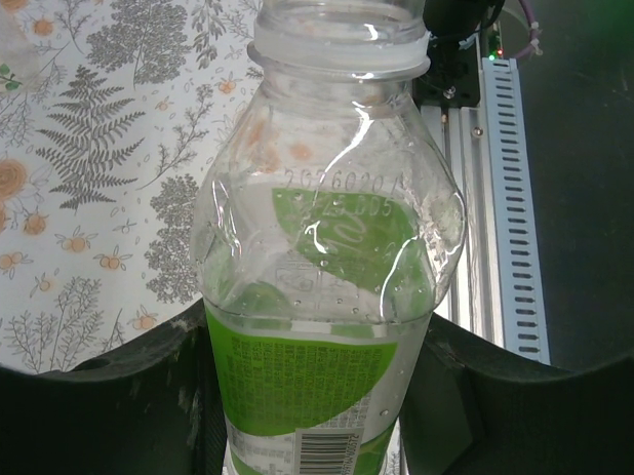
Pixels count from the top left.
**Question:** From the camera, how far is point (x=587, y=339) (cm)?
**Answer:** Roughly 36.3 cm.

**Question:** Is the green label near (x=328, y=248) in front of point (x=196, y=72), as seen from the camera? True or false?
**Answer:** True.

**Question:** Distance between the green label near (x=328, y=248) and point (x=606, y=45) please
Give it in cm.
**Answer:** Roughly 57.0 cm.

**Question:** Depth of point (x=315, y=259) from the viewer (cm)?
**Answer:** Roughly 7.6 cm.

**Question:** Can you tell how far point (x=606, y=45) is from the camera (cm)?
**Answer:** Roughly 47.5 cm.

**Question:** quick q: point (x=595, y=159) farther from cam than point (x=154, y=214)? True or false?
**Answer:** True.

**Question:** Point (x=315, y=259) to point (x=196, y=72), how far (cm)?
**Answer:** Roughly 39.9 cm.

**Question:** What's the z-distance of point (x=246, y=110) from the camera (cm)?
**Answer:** Roughly 40.0 cm.

